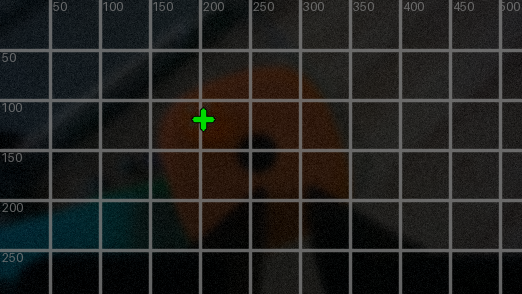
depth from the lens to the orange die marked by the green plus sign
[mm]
About 107 millimetres
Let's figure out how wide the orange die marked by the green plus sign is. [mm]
About 16 millimetres
